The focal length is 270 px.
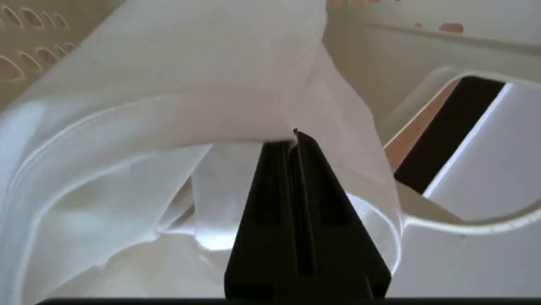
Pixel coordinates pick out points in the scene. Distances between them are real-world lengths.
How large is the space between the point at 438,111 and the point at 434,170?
0.504 feet

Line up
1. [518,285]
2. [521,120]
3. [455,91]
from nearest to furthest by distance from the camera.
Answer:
[518,285] < [521,120] < [455,91]

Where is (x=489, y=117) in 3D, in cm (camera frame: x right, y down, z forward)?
(48.0, -7.4, 59.5)

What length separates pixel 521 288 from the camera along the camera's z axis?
1.463 ft

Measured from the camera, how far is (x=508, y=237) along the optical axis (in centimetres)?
48.3

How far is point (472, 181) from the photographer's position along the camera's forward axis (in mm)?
568

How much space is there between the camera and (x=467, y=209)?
0.55m

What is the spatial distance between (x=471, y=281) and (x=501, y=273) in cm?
5.1

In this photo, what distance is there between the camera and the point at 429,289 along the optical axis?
54.5cm

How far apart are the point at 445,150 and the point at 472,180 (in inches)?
3.55

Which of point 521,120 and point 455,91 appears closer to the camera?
point 521,120

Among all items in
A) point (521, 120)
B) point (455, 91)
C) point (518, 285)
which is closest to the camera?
point (518, 285)

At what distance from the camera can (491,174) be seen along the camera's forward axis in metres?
0.55

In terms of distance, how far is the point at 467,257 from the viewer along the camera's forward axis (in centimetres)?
51.9

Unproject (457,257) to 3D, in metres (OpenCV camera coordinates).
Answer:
(0.368, 0.208, 0.531)

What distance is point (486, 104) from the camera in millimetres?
606

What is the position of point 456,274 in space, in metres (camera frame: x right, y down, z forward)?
(0.359, 0.236, 0.523)

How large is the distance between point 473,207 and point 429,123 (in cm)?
22.6

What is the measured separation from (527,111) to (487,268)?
1.058 feet

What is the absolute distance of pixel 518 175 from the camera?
0.51 m

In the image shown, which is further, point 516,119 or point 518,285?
point 516,119

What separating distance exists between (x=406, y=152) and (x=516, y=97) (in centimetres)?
23.9
